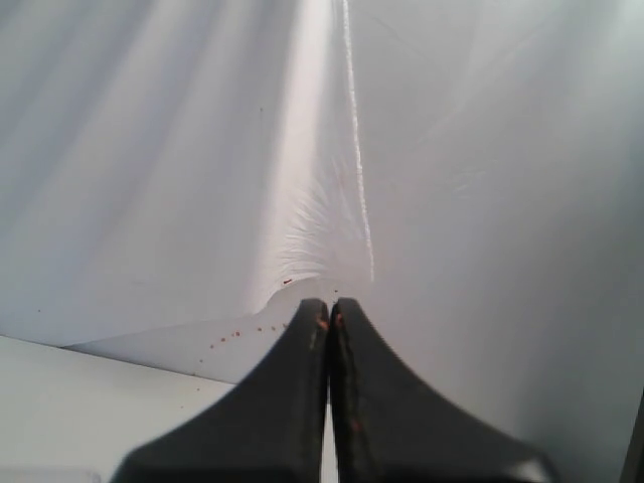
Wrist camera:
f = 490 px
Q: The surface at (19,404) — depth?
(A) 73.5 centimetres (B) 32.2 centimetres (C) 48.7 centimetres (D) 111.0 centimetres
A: A
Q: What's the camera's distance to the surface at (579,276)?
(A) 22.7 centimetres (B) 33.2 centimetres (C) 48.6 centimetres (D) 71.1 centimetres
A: D
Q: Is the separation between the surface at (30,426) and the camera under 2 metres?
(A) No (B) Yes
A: B
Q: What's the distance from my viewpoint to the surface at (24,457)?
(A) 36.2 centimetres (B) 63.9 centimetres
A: B
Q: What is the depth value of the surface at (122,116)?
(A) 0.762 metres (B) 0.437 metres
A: A
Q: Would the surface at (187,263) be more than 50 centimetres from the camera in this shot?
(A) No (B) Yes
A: B
